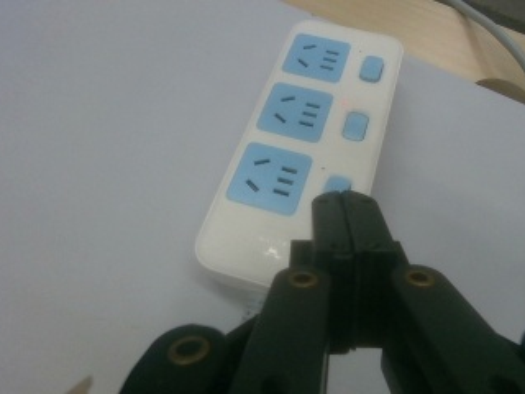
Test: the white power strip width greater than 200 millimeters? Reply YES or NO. NO
